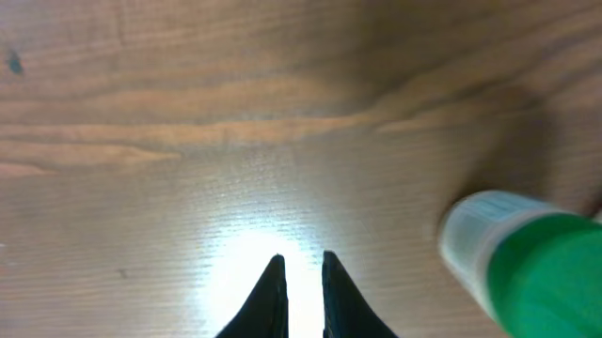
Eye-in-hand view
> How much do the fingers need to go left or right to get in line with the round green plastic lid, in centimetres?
Estimate: 10.4cm to the right.
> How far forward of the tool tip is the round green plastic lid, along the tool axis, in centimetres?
2.7cm ahead.
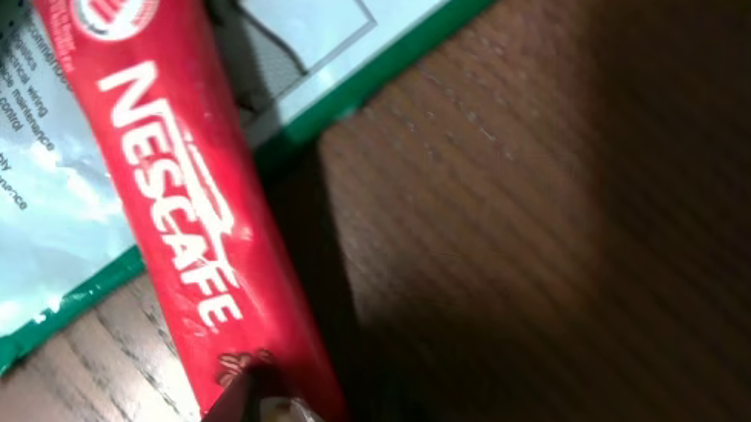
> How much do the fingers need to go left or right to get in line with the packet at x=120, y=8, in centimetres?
Estimate: 3.0cm to the left.
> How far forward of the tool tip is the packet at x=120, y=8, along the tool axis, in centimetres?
1.6cm ahead.
